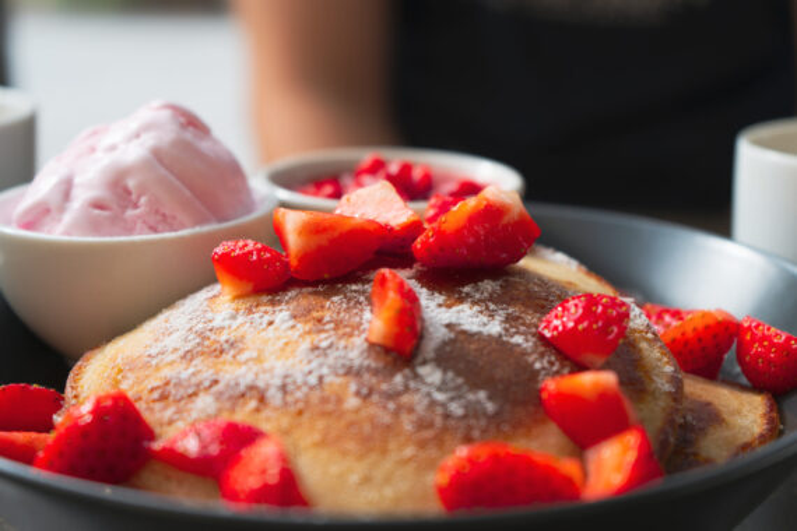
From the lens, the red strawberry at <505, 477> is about 27 cm away.
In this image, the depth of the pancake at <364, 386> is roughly 29 cm.
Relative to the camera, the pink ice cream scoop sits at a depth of 36 cm.
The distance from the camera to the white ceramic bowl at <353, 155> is 50 cm.
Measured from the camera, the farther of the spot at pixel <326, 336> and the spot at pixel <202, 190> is the spot at pixel <202, 190>.
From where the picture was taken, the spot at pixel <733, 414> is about 33 cm away.
